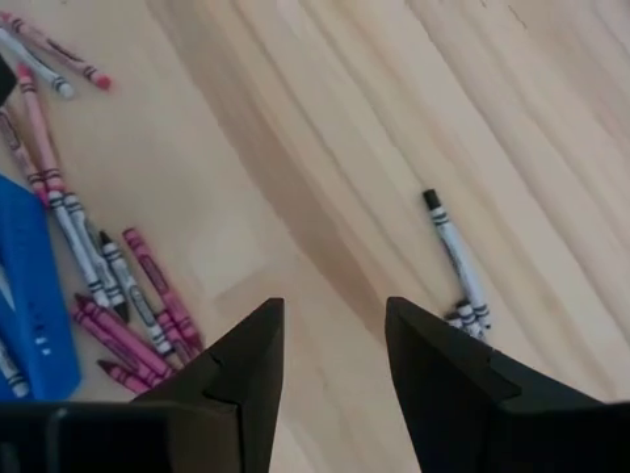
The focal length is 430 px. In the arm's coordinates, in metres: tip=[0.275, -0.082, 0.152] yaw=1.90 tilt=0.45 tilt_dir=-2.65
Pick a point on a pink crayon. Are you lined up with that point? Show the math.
Pink crayon: at (22, 28)
Going straight down, the gripper lands at: (335, 291)
Error right in the image ≈ -0.209 m
Error up in the image ≈ 0.176 m
Image right, in the arm's axes = (cos(yaw), sin(yaw)) = (cos(1.90), sin(1.90)) = (-0.323, 0.946)
Image up, in the arm's axes = (-sin(yaw), cos(yaw)) = (-0.946, -0.323)
Move = error right · image right + error up · image up = -0.209 · (-0.323, 0.946) + 0.176 · (-0.946, -0.323) = (-0.099, -0.255) m
Target = tip + move = (0.275, -0.082) + (-0.099, -0.255) = (0.176, -0.337) m
Length of the move = √((-0.099)² + (-0.255)²) = 0.274 m
Lined up (within 0.02 m)? 0.274 ≥ 0.02, so no
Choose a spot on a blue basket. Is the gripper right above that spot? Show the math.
Blue basket: at (34, 323)
Going straight down, the gripper lands at: (335, 291)
Error right in the image ≈ -0.161 m
Error up in the image ≈ -0.017 m
Image right, in the arm's axes = (cos(yaw), sin(yaw)) = (cos(1.90), sin(1.90)) = (-0.323, 0.946)
Image up, in the arm's axes = (-sin(yaw), cos(yaw)) = (-0.946, -0.323)
Move = error right · image right + error up · image up = -0.161 · (-0.323, 0.946) + (-0.017) · (-0.946, -0.323) = (0.068, -0.147) m
Target = tip + move = (0.275, -0.082) + (0.068, -0.147) = (0.343, -0.229) m
Length of the move = √(0.068² + (-0.147)²) = 0.162 m
Lined up (within 0.02 m)? 0.162 ≥ 0.02, so no
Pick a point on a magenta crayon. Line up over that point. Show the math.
Magenta crayon: at (53, 176)
Going straight down, the gripper lands at: (335, 291)
Error right in the image ≈ -0.183 m
Error up in the image ≈ 0.074 m
Image right, in the arm's axes = (cos(yaw), sin(yaw)) = (cos(1.90), sin(1.90)) = (-0.323, 0.946)
Image up, in the arm's axes = (-sin(yaw), cos(yaw)) = (-0.946, -0.323)
Move = error right · image right + error up · image up = -0.183 · (-0.323, 0.946) + 0.074 · (-0.946, -0.323) = (-0.011, -0.197) m
Target = tip + move = (0.275, -0.082) + (-0.011, -0.197) = (0.264, -0.279) m
Length of the move = √((-0.011)² + (-0.197)²) = 0.197 m
Lined up to begin with (within 0.02 m)? 0.197 ≥ 0.02, so no
